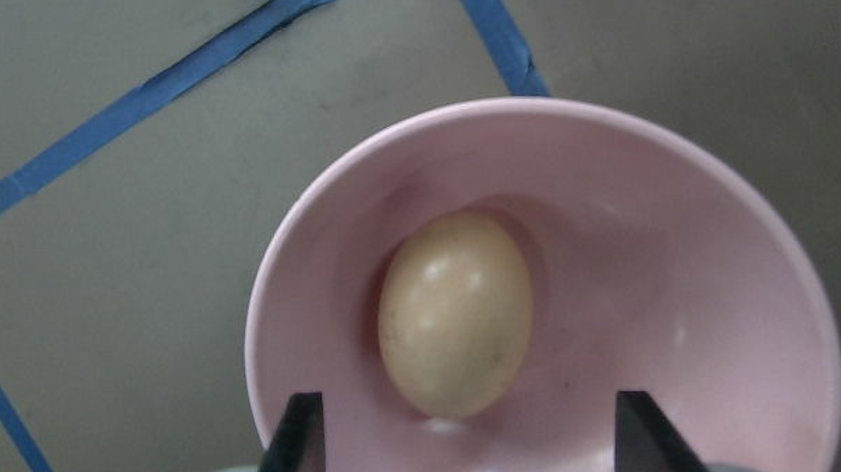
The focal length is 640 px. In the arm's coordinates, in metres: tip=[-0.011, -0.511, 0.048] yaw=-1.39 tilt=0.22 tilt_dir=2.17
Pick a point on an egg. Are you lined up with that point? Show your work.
Egg: at (456, 300)
Where the gripper would land: (472, 398)
Offset right in the image ≈ -0.005 m
Offset up in the image ≈ 0.026 m
Image right, in the arm's axes = (cos(yaw), sin(yaw)) = (cos(-1.39), sin(-1.39)) = (0.180, -0.984)
Image up, in the arm's axes = (-sin(yaw), cos(yaw)) = (0.984, 0.180)
Move = offset right × image right + offset up × image up = -0.005 × (0.180, -0.984) + 0.026 × (0.984, 0.180) = (0.025, 0.010) m
Target = tip + move = (-0.011, -0.511) + (0.025, 0.010) = (0.014, -0.501) m
Distance to move = √(0.025² + 0.010²) = 0.027 m
Lined up (within 0.02 m)? 0.027 ≥ 0.02, so no
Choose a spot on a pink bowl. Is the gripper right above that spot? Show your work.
Pink bowl: at (681, 293)
Where the gripper would land: (472, 398)
Offset right in the image ≈ 0.054 m
Offset up in the image ≈ 0.027 m
Image right, in the arm's axes = (cos(yaw), sin(yaw)) = (cos(-1.39), sin(-1.39)) = (0.180, -0.984)
Image up, in the arm's axes = (-sin(yaw), cos(yaw)) = (0.984, 0.180)
Move = offset right × image right + offset up × image up = 0.054 × (0.180, -0.984) + 0.027 × (0.984, 0.180) = (0.036, -0.048) m
Target = tip + move = (-0.011, -0.511) + (0.036, -0.048) = (0.025, -0.559) m
Distance to move = √(0.036² + (-0.048)²) = 0.060 m
Lined up (within 0.02 m)? 0.060 ≥ 0.02, so no
